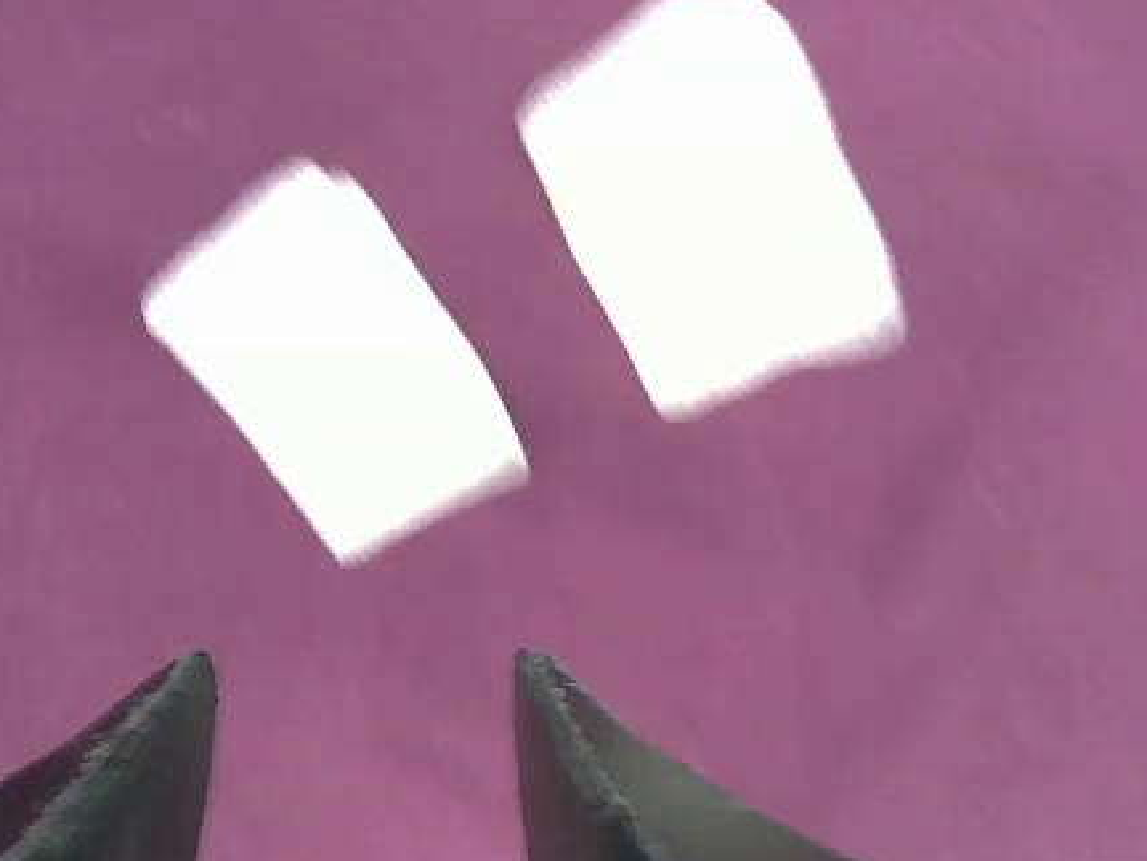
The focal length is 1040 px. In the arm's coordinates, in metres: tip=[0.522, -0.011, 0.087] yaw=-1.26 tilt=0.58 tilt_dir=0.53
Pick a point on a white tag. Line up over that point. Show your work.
White tag: at (296, 306)
Spot straight below the gripper: (426, 522)
Error right in the image ≈ -0.026 m
Error up in the image ≈ 0.043 m
Image right, in the arm's axes = (cos(yaw), sin(yaw)) = (cos(-1.26), sin(-1.26)) = (0.306, -0.952)
Image up, in the arm's axes = (-sin(yaw), cos(yaw)) = (0.952, 0.306)
Move = error right × image right + error up × image up = -0.026 × (0.306, -0.952) + 0.043 × (0.952, 0.306) = (0.033, 0.038) m
New position = tip + move = (0.522, -0.011) + (0.033, 0.038) = (0.555, 0.027) m
Length of the move = √(0.033² + 0.038²) = 0.050 m
Lined up before the move (within 0.02 m)? 0.050 ≥ 0.02, so no
